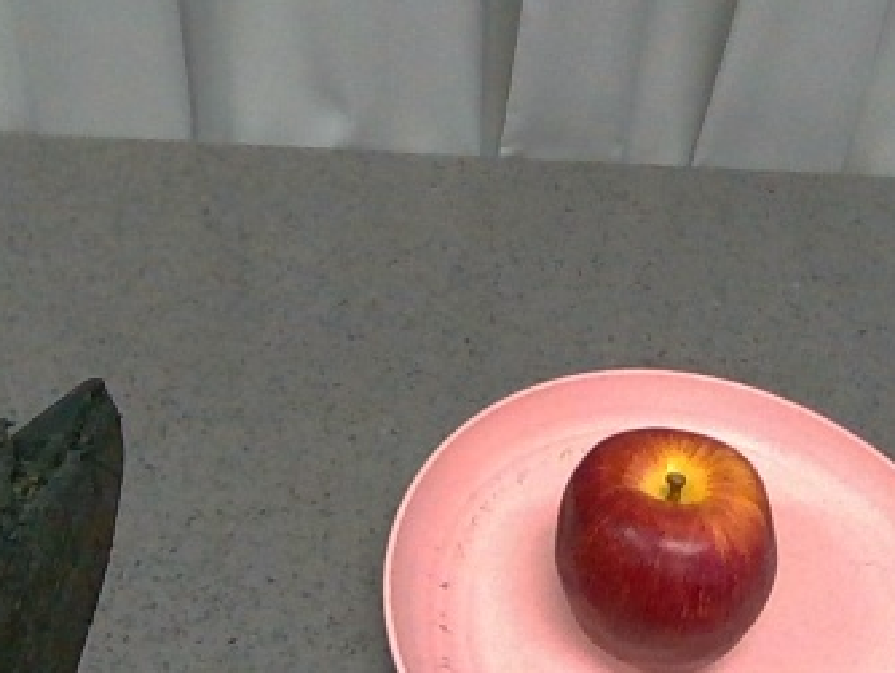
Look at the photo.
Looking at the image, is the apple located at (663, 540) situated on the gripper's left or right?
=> right
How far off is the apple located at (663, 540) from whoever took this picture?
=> 35.1 centimeters
